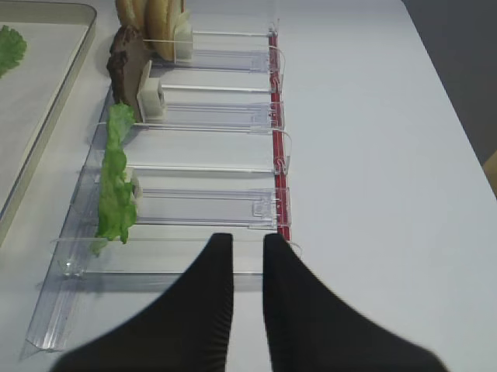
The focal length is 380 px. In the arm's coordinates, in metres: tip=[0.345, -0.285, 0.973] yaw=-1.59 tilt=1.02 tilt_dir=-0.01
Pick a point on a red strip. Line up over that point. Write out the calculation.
Red strip: at (278, 142)
Going straight down, the gripper lands at: (251, 362)
Gap right in the image: about 0.029 m
Gap up in the image: about 0.206 m
Image right, in the arm's axes = (cos(yaw), sin(yaw)) = (cos(-1.59), sin(-1.59)) = (-0.019, -1.000)
Image up, in the arm's axes = (-sin(yaw), cos(yaw)) = (1.000, -0.019)
Move = gap right * image right + gap up * image up = 0.029 * (-0.019, -1.000) + 0.206 * (1.000, -0.019) = (0.205, -0.033) m
New position = tip + move = (0.345, -0.285) + (0.205, -0.033) = (0.550, -0.318) m
Length of the move = sqrt(0.205^2 + (-0.033)^2) = 0.208 m
Lined up before the move (within 0.02 m)? 0.208 >= 0.02, so no
